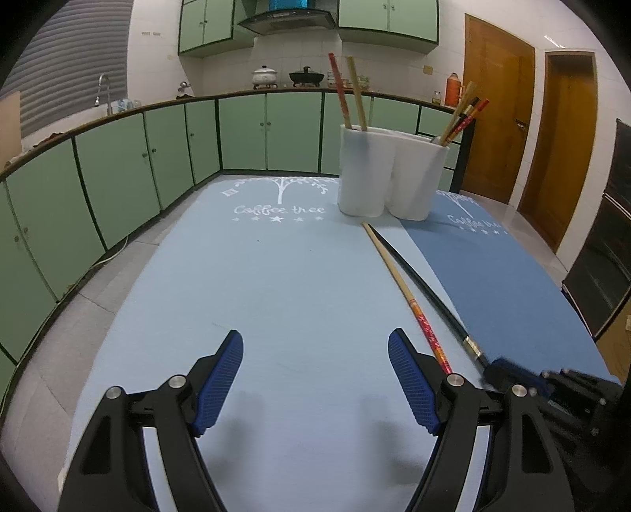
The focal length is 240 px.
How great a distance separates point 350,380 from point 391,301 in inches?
3.39

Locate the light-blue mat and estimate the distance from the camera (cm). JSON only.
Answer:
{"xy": [276, 276], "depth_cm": 22.8}

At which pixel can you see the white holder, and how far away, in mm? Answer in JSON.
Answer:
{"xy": [391, 177], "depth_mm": 303}

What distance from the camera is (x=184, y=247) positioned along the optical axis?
258 mm

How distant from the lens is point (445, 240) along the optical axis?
0.300 metres

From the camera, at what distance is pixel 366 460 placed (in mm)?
106

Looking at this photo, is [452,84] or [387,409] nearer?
[387,409]

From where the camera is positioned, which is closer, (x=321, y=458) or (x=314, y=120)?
(x=321, y=458)

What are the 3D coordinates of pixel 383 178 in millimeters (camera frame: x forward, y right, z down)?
(296, 89, -119)

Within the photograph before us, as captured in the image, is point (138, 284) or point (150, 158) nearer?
point (138, 284)

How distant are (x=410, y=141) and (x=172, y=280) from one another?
12.51 inches

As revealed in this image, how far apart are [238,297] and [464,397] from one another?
0.186m

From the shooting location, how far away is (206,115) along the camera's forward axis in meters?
1.544

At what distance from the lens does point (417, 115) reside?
1410 millimetres

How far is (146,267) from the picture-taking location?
0.228 m

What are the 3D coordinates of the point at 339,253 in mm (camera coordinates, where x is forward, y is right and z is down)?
(260, 26, -15)

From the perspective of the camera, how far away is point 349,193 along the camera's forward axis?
0.316 metres

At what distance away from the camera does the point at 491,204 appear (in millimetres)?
1957

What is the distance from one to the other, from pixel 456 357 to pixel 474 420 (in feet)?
0.431
